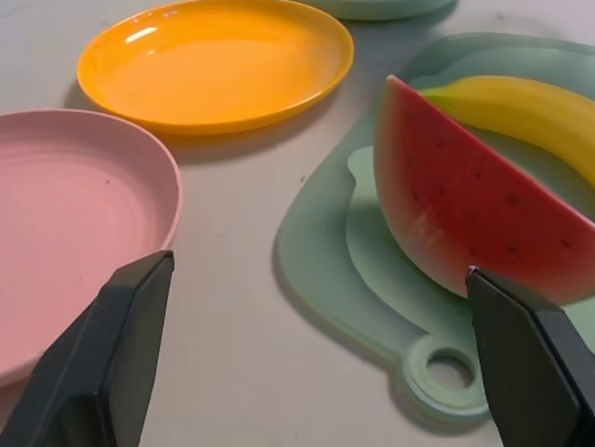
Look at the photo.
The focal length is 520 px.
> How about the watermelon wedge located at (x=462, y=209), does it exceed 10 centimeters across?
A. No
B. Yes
A
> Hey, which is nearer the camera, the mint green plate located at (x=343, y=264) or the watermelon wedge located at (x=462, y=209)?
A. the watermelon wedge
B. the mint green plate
A
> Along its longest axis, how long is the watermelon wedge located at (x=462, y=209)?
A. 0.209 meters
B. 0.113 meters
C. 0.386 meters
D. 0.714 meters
B
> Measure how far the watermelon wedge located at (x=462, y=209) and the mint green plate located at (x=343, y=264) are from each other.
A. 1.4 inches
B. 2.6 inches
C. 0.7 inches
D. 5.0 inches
B
